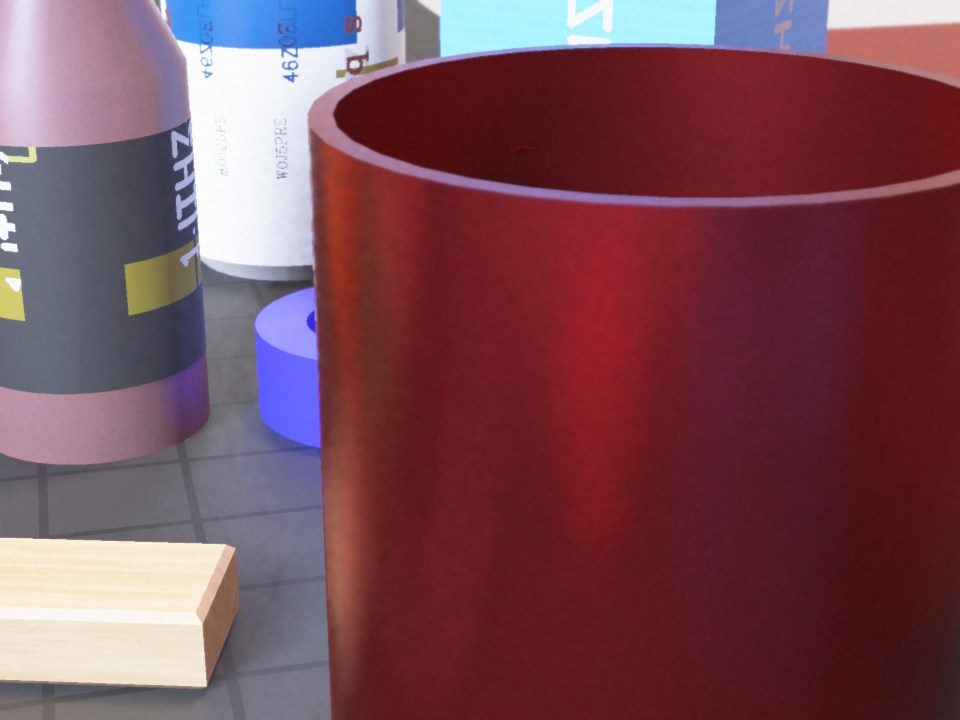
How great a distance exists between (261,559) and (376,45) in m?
0.171

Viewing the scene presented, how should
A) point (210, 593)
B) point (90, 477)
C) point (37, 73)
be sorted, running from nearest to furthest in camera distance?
point (210, 593), point (37, 73), point (90, 477)

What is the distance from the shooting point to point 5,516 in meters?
0.303

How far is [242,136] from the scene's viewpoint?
41.2 centimetres

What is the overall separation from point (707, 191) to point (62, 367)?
13.8cm

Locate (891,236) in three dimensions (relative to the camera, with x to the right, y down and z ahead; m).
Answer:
(0.041, -0.012, 0.164)

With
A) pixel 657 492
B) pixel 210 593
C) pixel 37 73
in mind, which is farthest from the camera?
pixel 37 73

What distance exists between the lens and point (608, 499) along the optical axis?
0.563 ft

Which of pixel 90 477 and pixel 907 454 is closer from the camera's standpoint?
pixel 907 454

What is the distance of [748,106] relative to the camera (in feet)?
0.777

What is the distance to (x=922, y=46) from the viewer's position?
15.660 ft

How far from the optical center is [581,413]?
0.554ft

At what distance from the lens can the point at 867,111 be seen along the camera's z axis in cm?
22.6

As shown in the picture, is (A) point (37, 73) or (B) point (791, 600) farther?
(A) point (37, 73)

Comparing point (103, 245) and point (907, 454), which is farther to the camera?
point (103, 245)

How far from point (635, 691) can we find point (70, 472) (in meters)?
0.172

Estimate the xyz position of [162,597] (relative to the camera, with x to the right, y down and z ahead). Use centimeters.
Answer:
(-4.8, 3.6, 24.8)

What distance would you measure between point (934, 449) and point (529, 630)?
0.048m

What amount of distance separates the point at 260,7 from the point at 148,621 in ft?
0.652

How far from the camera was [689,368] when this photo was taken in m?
0.165

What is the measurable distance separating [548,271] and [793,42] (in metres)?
0.237

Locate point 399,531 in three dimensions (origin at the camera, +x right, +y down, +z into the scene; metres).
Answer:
(-0.009, 0.019, 0.187)

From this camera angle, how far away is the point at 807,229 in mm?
161
